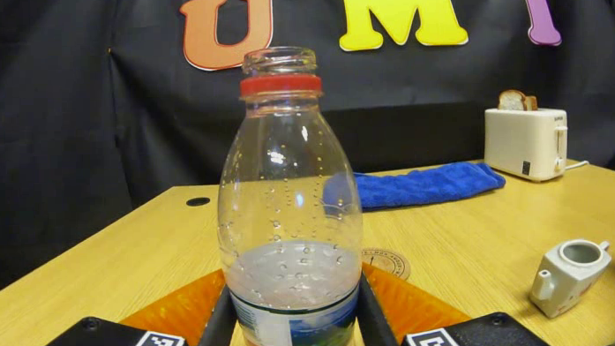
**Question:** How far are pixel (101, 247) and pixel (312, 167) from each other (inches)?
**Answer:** 15.5in

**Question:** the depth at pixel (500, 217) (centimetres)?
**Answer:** 32.3cm

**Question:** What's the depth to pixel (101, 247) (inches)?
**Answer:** 12.3in

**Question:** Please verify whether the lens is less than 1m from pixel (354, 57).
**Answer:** yes

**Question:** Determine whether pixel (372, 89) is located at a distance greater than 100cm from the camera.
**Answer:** no

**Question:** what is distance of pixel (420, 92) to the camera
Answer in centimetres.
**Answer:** 56.8cm

